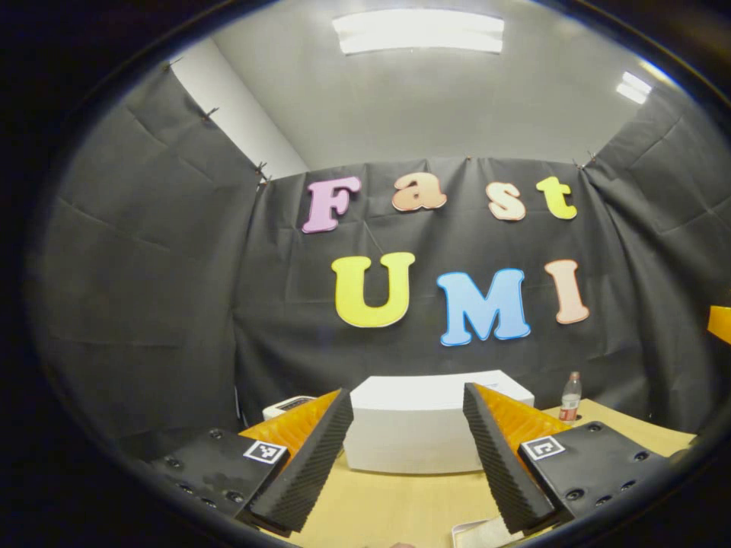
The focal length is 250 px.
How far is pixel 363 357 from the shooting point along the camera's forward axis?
0.89 metres

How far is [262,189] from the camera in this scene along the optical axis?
1305 mm

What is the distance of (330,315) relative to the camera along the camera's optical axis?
3.158 feet

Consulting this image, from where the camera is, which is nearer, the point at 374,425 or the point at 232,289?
the point at 374,425

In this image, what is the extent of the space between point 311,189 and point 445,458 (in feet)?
4.67

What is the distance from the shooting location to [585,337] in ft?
2.25

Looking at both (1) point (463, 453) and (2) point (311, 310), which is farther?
(2) point (311, 310)

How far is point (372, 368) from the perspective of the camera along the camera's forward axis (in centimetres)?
87.3

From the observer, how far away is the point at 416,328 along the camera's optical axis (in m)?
0.89

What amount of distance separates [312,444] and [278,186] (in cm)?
150.5

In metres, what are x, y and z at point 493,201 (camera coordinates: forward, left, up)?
(0.998, -0.600, 0.403)

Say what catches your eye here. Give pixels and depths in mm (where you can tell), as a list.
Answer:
- wooden table (401, 509)
- white microwave (409, 427): 416 mm
- toaster (286, 403): 659 mm

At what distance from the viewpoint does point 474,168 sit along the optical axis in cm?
109.6

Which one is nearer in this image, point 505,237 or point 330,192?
point 505,237

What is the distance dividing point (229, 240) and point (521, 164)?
1.63 m

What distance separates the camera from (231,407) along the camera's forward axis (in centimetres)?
80.0

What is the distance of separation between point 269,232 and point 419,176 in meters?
0.84

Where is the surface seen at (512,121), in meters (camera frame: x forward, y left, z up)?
(1.566, -1.312, 1.696)
